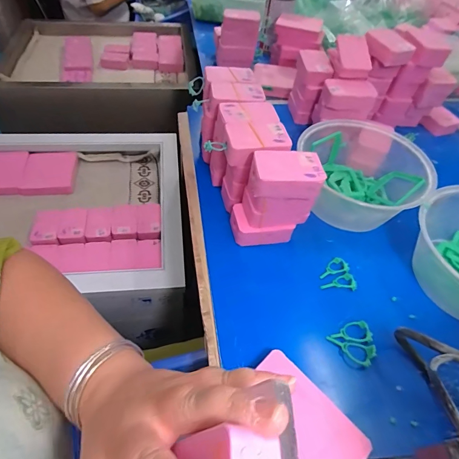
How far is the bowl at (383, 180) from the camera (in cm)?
46.9
